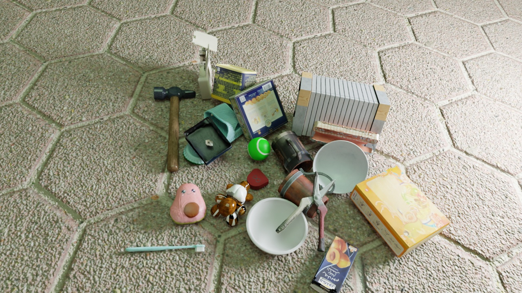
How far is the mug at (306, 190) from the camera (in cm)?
96.1
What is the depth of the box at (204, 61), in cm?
117.6
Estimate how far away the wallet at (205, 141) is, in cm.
102.5
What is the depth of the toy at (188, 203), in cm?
93.1
